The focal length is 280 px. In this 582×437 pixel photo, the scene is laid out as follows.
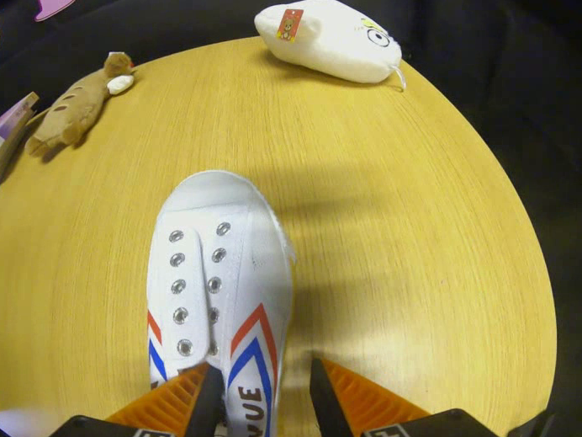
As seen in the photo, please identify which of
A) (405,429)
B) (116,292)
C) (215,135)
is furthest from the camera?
(215,135)

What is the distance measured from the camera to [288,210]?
209 millimetres

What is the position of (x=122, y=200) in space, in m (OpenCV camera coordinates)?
(-0.166, -0.026, 0.239)

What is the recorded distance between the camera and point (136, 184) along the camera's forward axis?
248 millimetres

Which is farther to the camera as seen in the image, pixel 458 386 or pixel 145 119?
pixel 145 119

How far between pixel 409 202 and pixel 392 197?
1.4 centimetres

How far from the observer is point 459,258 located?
0.18 metres

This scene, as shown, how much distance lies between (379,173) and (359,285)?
110mm

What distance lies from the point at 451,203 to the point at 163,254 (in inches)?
8.50

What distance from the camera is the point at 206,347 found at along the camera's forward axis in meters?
0.12

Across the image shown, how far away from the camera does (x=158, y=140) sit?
283mm

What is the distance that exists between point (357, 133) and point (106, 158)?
29.0 centimetres

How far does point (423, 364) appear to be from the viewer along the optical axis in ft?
0.46

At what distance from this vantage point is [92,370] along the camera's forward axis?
0.15 m

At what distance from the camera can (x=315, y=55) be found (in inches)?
10.38

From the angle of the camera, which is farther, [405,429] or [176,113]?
[176,113]

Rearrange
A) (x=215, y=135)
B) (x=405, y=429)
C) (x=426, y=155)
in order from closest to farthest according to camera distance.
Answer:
(x=405, y=429)
(x=426, y=155)
(x=215, y=135)

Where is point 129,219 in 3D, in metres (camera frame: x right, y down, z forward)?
(-0.149, -0.004, 0.226)

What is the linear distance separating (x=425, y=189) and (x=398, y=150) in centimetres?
5.2

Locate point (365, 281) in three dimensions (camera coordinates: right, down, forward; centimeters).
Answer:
(5.0, 4.7, 17.5)

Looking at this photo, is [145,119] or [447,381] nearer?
[447,381]

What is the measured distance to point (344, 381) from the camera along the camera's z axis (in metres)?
0.11

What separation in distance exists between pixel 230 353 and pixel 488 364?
17.7 centimetres
